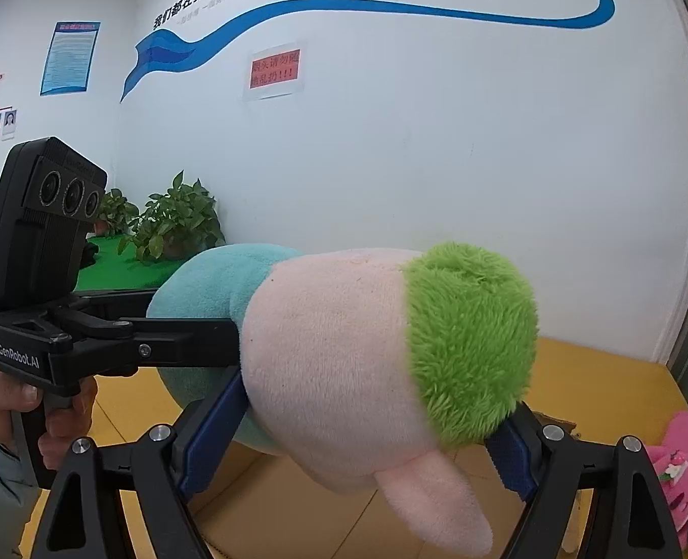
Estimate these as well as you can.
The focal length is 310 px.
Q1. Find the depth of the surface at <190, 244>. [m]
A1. 1.105 m

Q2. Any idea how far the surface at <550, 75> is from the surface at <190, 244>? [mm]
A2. 1312 mm

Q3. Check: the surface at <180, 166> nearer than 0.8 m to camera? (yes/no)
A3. no

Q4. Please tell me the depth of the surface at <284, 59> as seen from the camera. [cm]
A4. 87.2 cm

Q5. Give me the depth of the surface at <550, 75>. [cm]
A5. 52.7 cm

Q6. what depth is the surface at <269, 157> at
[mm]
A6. 1013 mm

